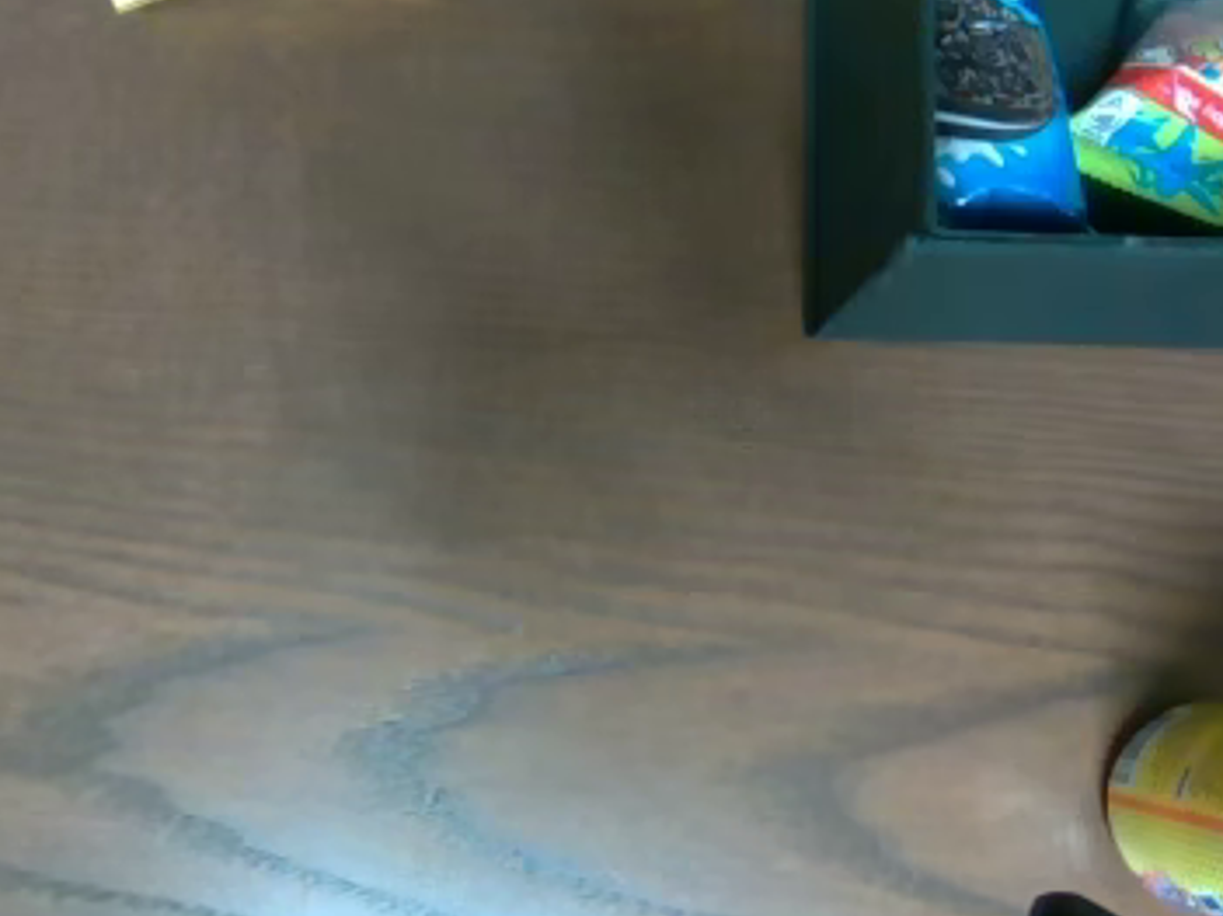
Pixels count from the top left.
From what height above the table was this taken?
It's 310 mm up.
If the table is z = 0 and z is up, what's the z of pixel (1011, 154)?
Its height is 56 mm.
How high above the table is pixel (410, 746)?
It's 0 mm up.
